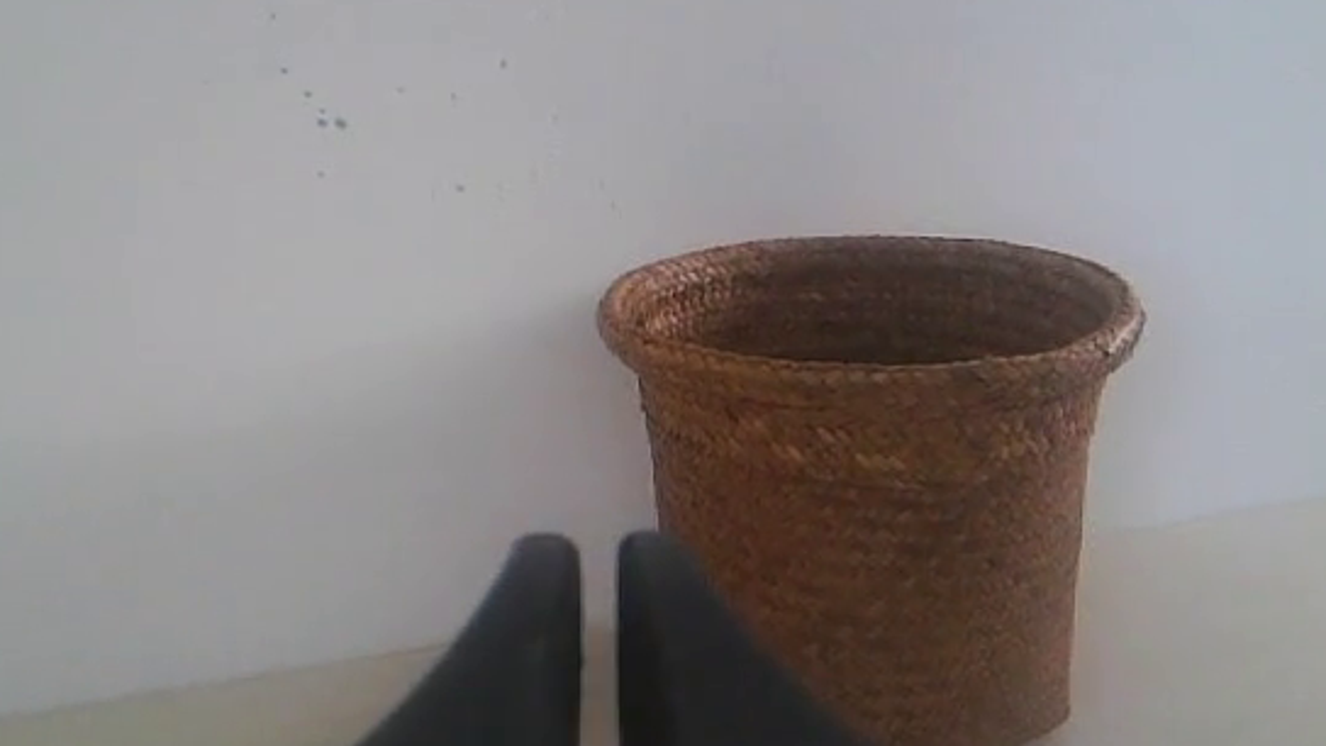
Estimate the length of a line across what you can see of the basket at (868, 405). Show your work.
Physical size: about 20.2 cm
Opposite edges: (652, 450), (1080, 532)
Size in pixels = sqrt((1080 - 652)^2 + (532 - 450)^2) = 436 px
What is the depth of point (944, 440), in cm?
49.3
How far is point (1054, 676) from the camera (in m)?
0.59
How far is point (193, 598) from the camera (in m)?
0.69
